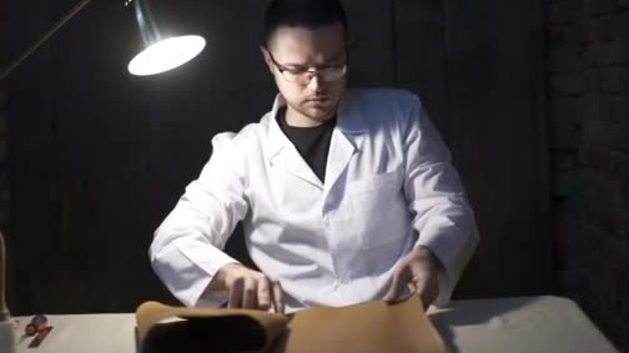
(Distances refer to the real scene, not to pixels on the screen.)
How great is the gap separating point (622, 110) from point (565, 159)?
44 cm

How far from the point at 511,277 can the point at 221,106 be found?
0.99 metres

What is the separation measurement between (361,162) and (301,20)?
0.34m

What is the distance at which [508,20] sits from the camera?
9.38ft

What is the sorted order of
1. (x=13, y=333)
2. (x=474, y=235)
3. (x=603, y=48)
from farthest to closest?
(x=603, y=48) > (x=474, y=235) > (x=13, y=333)

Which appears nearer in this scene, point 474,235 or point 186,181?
point 474,235

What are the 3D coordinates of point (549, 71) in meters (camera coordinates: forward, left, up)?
(2.90, -0.69, 0.31)

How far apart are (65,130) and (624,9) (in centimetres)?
158

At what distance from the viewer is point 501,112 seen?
2.88 metres

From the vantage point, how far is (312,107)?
2.16 meters

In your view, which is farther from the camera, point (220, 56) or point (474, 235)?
point (220, 56)

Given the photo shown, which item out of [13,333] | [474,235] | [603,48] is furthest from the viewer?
[603,48]

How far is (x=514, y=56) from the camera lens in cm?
287

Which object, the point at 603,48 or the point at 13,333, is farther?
the point at 603,48

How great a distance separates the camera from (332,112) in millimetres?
2285

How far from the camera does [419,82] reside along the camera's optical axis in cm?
286

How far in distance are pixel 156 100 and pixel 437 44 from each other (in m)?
0.83

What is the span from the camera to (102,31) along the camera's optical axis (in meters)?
2.85

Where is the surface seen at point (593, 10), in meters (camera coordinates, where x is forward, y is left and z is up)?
(2.70, -0.76, 0.45)

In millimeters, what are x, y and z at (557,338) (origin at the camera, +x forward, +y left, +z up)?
(1502, -368, -246)

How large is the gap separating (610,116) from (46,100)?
5.16 ft

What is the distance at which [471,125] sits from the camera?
2.88m

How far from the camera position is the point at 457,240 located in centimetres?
191
